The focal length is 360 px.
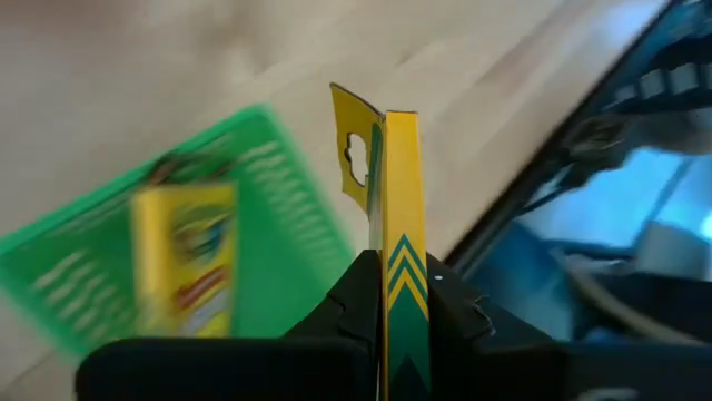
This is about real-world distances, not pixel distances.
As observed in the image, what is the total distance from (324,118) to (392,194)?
0.516ft

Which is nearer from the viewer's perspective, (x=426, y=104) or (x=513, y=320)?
(x=513, y=320)

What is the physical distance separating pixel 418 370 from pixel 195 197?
0.127m

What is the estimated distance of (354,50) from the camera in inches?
9.37

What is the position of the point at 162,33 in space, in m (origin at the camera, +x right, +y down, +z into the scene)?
(-0.101, -0.087, 0.183)

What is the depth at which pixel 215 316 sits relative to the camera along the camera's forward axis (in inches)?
7.11

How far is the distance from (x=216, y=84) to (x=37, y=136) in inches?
3.33

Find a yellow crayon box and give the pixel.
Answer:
[184,262]

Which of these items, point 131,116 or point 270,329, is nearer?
point 131,116

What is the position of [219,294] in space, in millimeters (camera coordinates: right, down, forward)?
(-70, 46, 181)

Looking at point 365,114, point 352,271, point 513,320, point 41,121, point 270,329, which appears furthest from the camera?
point 270,329

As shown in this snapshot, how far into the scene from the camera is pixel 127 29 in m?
0.176

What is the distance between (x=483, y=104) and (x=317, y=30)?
15.4cm

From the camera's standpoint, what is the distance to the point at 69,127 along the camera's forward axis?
0.552 feet

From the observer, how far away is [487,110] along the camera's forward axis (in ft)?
1.000

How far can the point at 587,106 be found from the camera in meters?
0.376

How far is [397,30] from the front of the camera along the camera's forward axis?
9.96 inches

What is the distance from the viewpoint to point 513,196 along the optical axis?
32.7cm
